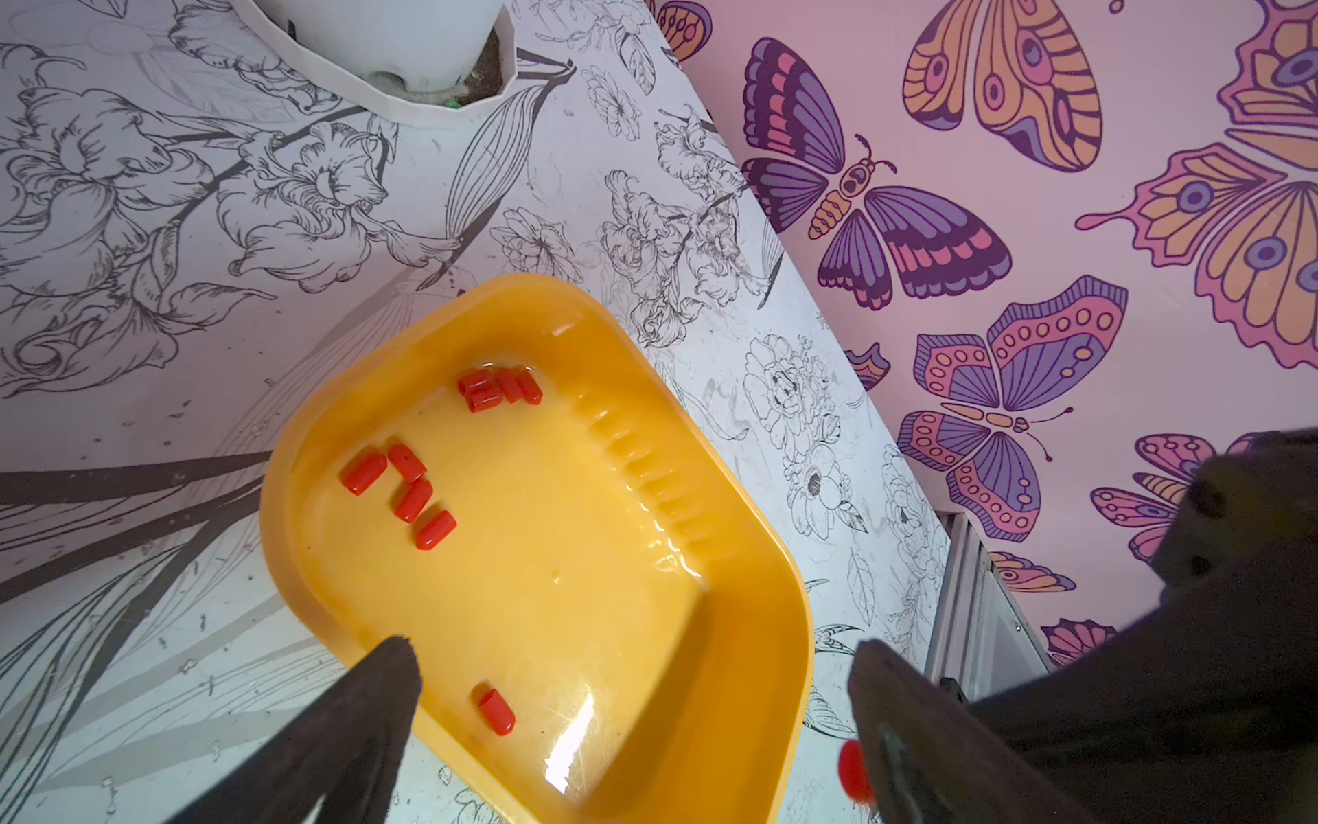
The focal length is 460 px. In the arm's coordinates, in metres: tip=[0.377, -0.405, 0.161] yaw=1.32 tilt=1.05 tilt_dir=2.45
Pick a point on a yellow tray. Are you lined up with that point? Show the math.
Yellow tray: pixel (611, 593)
Where the gripper would land if lowered vertically: (441, 650)
Gap right in the image ≈ 0.089 m
Gap up in the image ≈ 0.025 m
Image right, in the arm's axes = (cos(yaw), sin(yaw)) = (cos(1.32), sin(1.32)) = (0.248, 0.969)
Image up, in the arm's axes = (-sin(yaw), cos(yaw)) = (-0.969, 0.248)
Move = gap right · image right + gap up · image up = 0.089 · (0.248, 0.969) + 0.025 · (-0.969, 0.248) = (-0.002, 0.092) m
Target = tip + move = (0.377, -0.405) + (-0.002, 0.092) = (0.375, -0.313) m
Length of the move = √((-0.002)² + 0.092²) = 0.092 m
Lined up (within 0.02 m)? 0.092 ≥ 0.02, so no
